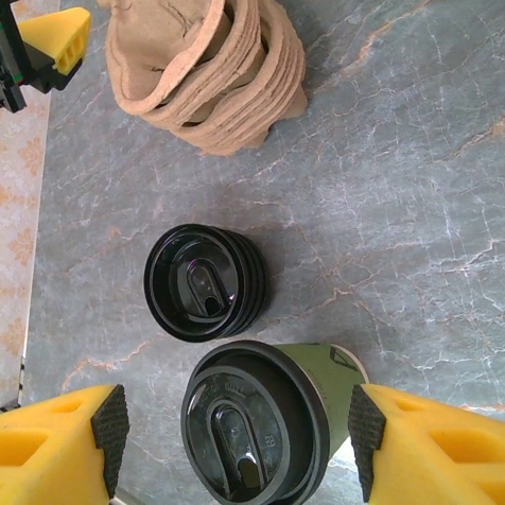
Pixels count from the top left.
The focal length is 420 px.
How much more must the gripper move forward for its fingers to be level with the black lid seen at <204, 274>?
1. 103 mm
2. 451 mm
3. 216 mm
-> 3.
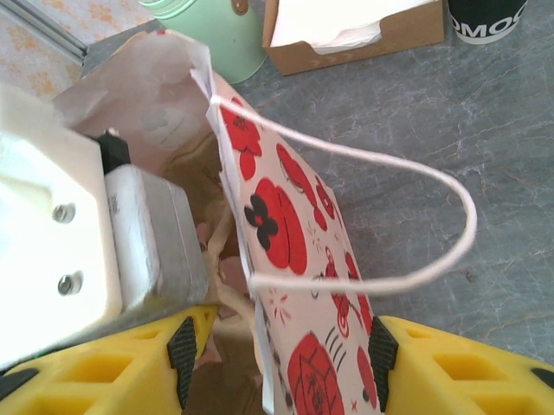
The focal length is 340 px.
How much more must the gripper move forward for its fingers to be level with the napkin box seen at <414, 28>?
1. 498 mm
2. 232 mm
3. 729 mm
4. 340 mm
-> 4.
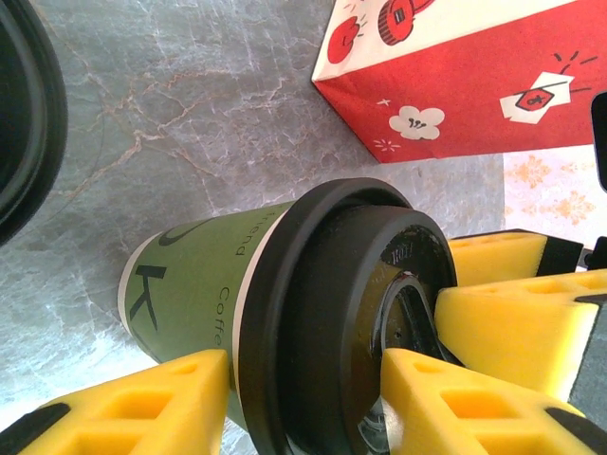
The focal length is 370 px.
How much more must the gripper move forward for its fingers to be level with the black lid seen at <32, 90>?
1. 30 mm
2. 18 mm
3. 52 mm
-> 1.
